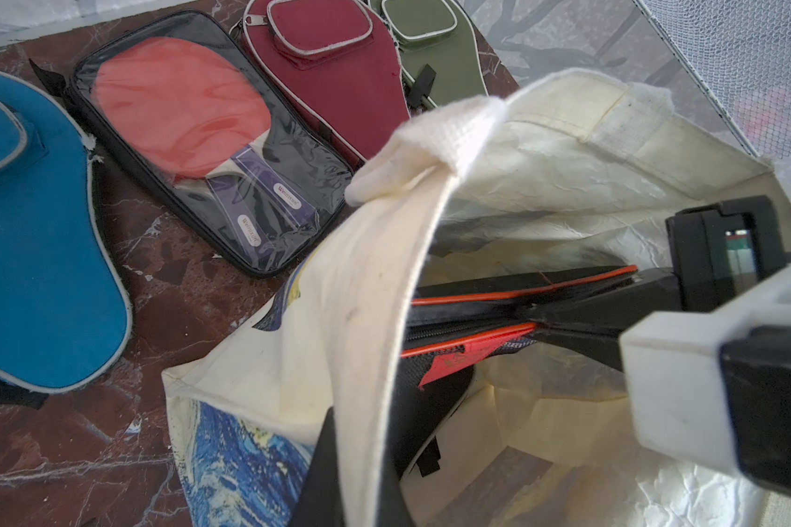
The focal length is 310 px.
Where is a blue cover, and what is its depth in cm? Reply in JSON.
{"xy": [15, 294], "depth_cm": 23.7}
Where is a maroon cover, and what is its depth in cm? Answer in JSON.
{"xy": [317, 39], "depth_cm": 38.8}
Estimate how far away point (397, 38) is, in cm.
47.7
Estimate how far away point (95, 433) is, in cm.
25.5
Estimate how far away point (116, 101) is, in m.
0.302
